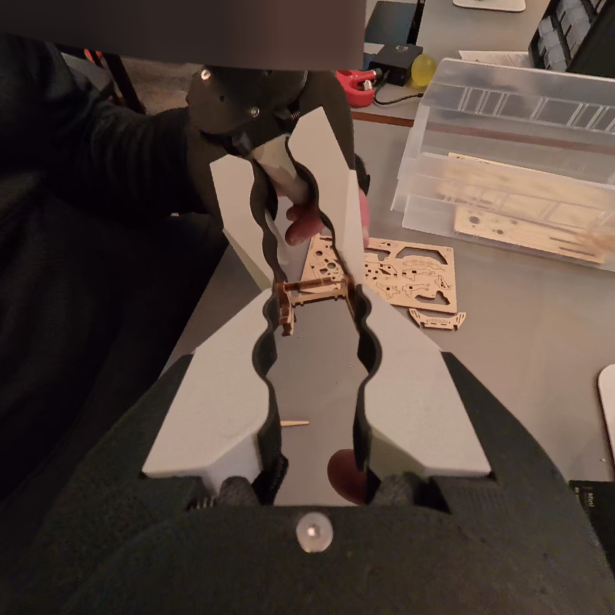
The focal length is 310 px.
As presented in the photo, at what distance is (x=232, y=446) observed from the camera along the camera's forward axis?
0.066 meters

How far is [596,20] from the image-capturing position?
385 mm

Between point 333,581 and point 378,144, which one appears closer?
point 333,581

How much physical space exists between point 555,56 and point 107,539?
0.756m

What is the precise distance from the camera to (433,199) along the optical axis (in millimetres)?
330

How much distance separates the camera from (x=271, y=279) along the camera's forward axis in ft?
0.531

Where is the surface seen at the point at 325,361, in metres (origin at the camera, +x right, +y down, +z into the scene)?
(0.018, 0.052, 0.290)

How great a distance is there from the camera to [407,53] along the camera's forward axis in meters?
0.562

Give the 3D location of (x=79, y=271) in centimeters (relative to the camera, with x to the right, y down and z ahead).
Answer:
(-20.4, -3.1, 28.6)

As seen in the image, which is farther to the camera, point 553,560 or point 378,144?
point 378,144

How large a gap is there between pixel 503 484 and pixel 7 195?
314mm

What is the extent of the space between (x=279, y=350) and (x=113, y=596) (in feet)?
0.838

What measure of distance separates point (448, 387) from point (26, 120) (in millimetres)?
340

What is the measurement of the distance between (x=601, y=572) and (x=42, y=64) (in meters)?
0.437

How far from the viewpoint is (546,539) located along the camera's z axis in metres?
0.049

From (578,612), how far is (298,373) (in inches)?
9.78

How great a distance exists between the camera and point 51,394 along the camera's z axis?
25.1cm

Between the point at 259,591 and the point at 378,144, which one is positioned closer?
the point at 259,591

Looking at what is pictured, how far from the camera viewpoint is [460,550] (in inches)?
1.77

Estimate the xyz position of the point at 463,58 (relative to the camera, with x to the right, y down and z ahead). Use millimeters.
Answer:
(305, -481, 604)

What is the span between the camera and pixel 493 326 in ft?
0.997
